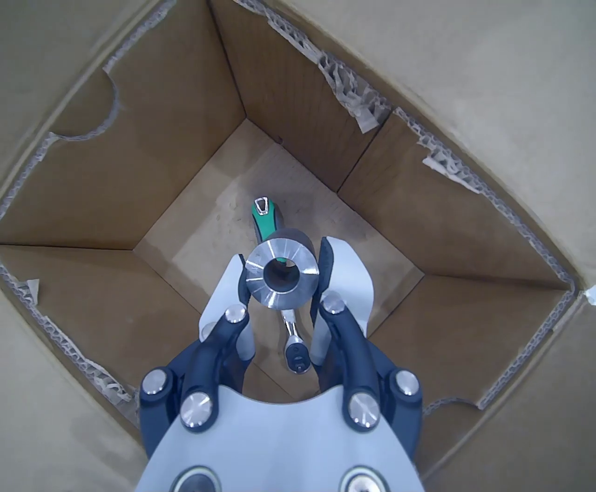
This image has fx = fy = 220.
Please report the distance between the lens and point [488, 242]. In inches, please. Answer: 5.5in.
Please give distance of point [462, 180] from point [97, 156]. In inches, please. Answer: 9.5in.
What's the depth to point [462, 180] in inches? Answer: 4.4in.
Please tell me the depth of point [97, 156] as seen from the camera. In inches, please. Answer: 6.3in.
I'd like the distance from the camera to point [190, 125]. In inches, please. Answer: 8.1in.
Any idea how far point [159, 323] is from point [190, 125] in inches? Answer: 7.6in.
